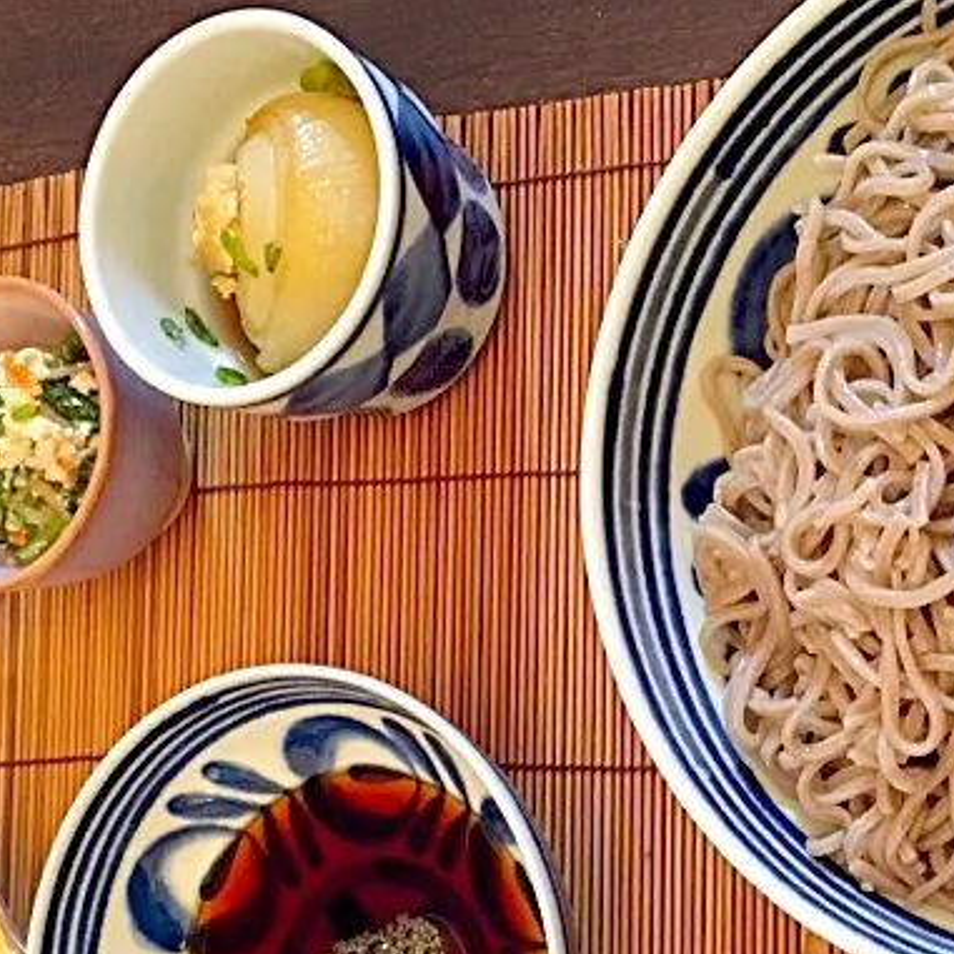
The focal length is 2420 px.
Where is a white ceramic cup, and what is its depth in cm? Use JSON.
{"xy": [169, 279], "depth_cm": 68.6}
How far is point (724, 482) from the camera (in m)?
0.609
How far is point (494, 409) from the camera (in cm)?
68.9
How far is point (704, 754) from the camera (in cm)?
60.0
